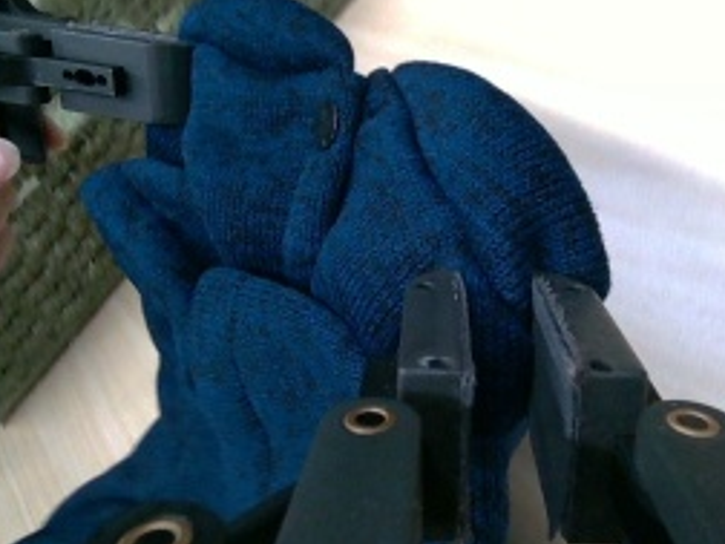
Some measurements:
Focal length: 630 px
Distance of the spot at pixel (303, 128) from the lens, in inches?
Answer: 6.5
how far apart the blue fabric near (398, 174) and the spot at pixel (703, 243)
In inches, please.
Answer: 4.8
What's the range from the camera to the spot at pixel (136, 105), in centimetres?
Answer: 18.9
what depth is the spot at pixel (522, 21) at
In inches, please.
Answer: 11.5
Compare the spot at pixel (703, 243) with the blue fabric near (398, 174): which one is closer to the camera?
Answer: blue fabric near (398, 174)
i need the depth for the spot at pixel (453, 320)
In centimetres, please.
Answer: 8.6
